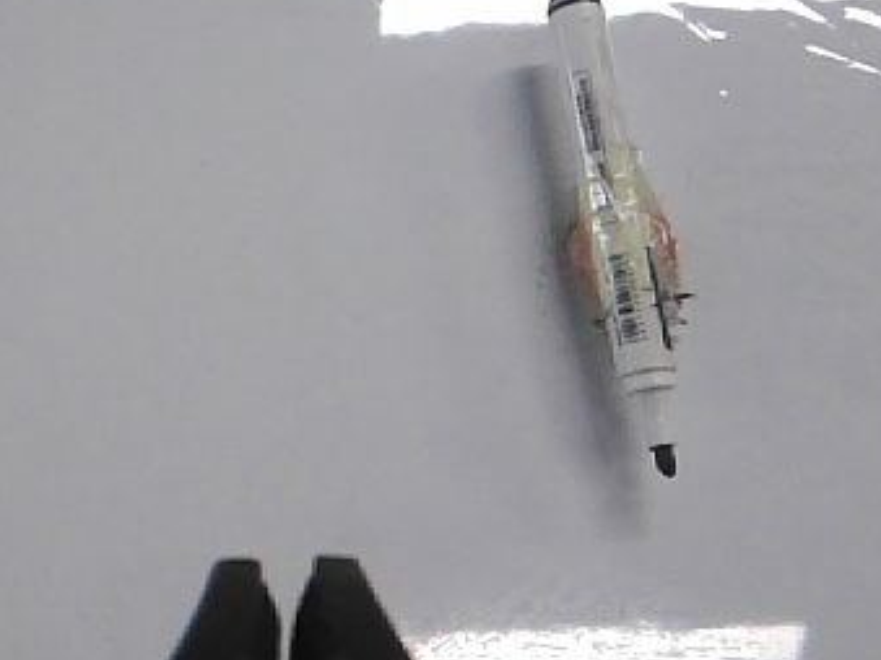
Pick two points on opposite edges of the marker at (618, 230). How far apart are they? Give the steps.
True size: about 11.4 cm
Edges: (548, 8), (672, 402)
Apparent size = sqrt((672 - 548)^2 + (402 - 8)^2) = 413 px
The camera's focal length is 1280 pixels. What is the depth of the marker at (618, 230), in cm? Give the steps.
Distance from the camera = focal length * true size / apparent size = 1280 * 11.4 / 413 = 35.3 cm
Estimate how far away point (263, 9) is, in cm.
38.0
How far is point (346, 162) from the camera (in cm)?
36.4
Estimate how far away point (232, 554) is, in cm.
32.7
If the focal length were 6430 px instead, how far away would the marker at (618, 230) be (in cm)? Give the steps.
Distance from the camera = focal length * true size / apparent size = 6430 * 11.4 / 413 = 177.5 cm
